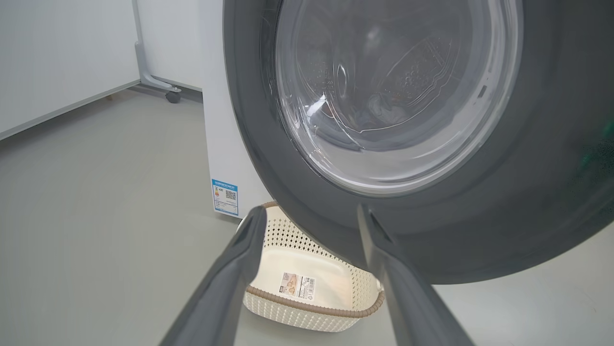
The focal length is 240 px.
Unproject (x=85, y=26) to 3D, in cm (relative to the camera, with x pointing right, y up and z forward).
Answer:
(-72.5, 46.8, 72.2)

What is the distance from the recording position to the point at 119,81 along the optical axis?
3.024 feet

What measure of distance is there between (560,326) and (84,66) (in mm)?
1597

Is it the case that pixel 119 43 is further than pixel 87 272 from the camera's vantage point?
Yes

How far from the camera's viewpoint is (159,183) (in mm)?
675

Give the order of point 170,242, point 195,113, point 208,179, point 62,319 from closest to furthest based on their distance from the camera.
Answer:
point 62,319, point 170,242, point 208,179, point 195,113

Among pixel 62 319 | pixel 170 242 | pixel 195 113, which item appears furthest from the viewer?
pixel 195 113

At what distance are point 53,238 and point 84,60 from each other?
0.62 meters

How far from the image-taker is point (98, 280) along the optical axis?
445 mm

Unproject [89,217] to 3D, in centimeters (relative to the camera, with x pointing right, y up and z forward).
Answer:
(-52.0, -11.2, 54.6)

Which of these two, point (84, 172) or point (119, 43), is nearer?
point (84, 172)

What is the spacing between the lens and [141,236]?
1.765 feet

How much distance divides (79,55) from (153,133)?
33.6 centimetres

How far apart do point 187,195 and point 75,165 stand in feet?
1.17

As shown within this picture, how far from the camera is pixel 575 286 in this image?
2.239 ft

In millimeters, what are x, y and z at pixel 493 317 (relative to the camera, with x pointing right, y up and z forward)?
(438, -348, 549)

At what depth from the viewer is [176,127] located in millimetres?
898

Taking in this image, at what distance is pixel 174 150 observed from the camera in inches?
31.38

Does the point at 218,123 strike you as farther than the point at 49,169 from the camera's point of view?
No

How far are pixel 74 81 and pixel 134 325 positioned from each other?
825 mm

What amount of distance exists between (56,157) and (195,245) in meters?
0.55

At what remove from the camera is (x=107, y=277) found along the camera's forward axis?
0.45 meters

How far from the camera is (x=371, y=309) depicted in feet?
1.22
